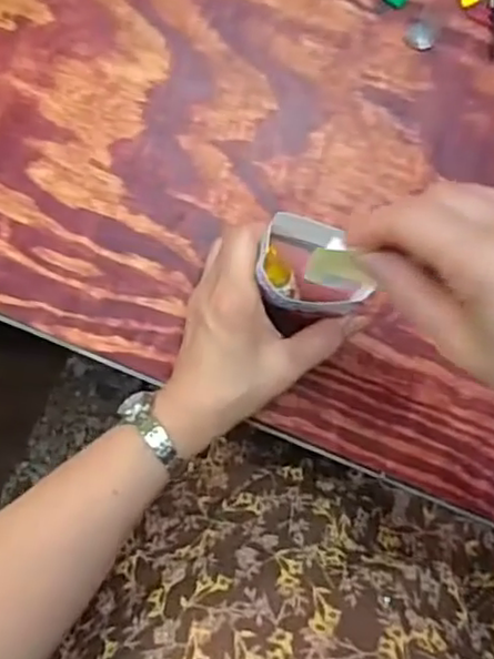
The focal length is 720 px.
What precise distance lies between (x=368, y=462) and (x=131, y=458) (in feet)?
0.53

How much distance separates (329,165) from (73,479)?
0.884 feet

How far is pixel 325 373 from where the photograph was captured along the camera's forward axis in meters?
0.48

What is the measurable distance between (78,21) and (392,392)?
13.38 inches

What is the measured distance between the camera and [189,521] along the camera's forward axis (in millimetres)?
470

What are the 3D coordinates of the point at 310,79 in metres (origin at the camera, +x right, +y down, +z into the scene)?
(0.045, -0.179, 0.501)

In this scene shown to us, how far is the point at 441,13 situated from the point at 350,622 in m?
0.41

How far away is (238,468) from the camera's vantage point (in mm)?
520

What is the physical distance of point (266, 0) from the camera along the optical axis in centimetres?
50.4

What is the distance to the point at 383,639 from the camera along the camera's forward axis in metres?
0.38

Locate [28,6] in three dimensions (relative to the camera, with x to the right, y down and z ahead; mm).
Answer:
(-157, -233, 489)

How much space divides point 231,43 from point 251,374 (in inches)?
9.69

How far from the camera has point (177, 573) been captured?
1.400 ft

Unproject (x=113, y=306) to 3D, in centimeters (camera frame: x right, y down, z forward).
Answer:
(-9.0, -1.6, 47.7)

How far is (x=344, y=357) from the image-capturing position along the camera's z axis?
0.49 m

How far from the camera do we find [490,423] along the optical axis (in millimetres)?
496

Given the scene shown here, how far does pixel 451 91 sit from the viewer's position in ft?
1.69

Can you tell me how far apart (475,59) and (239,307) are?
27.6 cm
